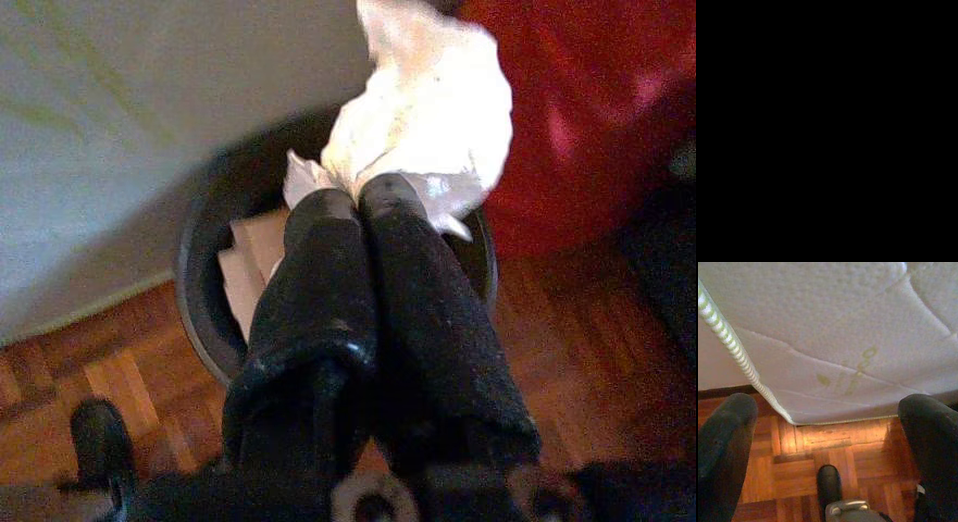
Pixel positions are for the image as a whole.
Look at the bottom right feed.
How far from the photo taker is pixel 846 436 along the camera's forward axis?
684mm

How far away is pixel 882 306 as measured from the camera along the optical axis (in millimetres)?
162

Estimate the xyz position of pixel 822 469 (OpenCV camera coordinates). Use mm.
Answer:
(-17, 231, 648)

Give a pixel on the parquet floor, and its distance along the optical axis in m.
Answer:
[819,445], 0.673 m

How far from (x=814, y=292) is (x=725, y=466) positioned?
0.389ft

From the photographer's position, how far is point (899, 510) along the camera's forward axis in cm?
64.0

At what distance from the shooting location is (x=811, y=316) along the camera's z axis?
0.164 meters

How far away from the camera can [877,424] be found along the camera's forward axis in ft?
2.293

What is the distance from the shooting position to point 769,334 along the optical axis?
17.9cm

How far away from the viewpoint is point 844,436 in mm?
685

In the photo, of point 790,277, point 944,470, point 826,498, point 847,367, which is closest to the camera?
point 944,470

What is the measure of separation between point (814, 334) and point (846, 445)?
539mm

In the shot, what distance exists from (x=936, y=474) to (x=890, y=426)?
64.8 cm

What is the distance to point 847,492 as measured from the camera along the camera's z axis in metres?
0.644

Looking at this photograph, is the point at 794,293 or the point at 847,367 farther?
the point at 847,367

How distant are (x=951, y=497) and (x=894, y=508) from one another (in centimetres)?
66.3

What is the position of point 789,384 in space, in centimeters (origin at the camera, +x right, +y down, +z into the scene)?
(-5.4, -1.0, 29.8)

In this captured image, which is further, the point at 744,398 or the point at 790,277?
the point at 790,277
